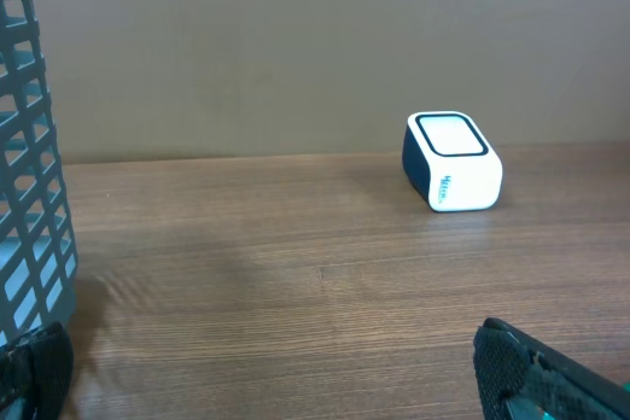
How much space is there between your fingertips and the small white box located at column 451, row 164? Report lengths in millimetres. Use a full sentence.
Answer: The gap from the gripper tips to the small white box is around 417 millimeters.
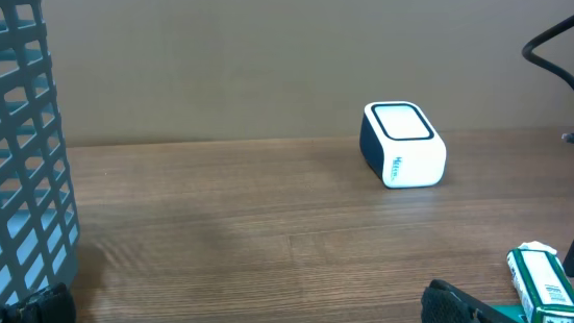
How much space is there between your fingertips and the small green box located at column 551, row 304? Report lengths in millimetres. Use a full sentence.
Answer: The gap from the gripper tips to the small green box located at column 551, row 304 is around 285 millimeters.
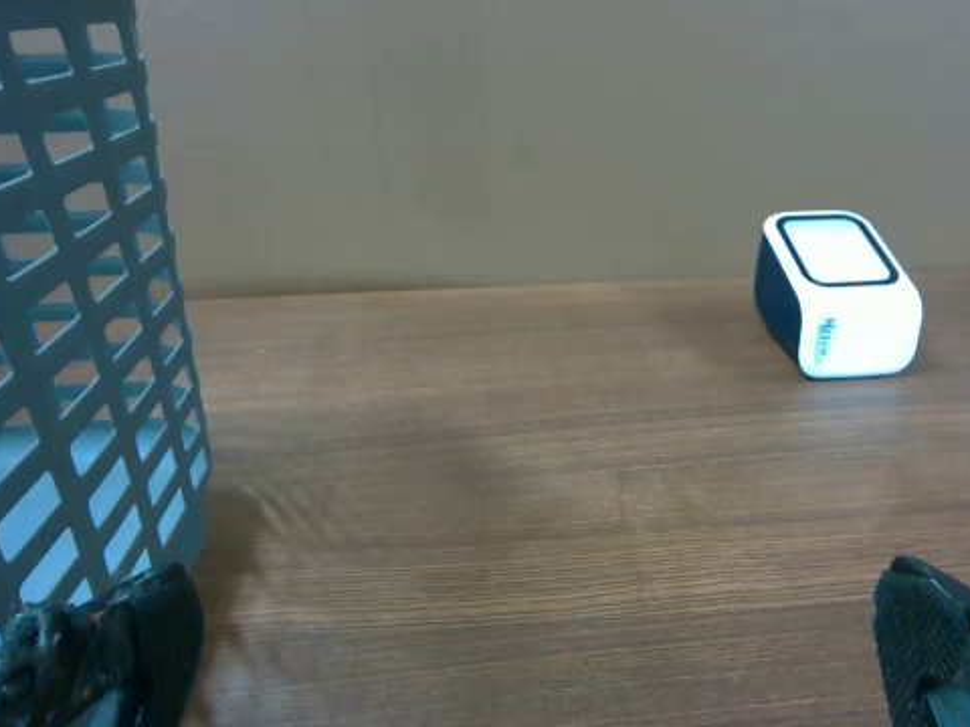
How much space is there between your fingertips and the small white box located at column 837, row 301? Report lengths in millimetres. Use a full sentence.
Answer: The gap from the gripper tips to the small white box is around 414 millimeters.
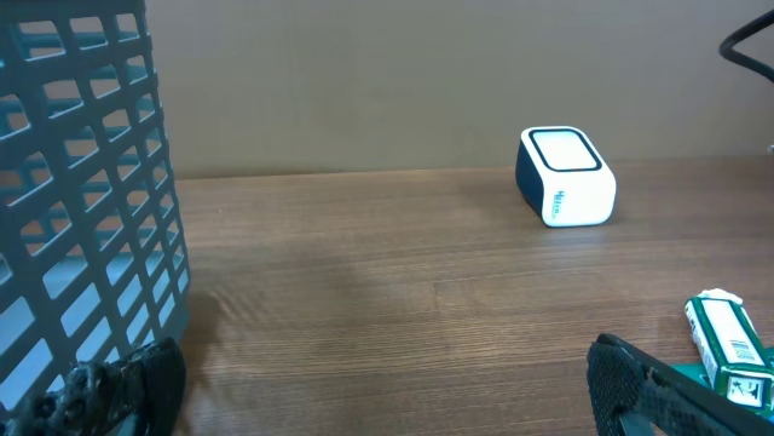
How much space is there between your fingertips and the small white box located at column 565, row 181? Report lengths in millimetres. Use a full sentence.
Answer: The gap from the gripper tips to the small white box located at column 565, row 181 is around 413 millimeters.
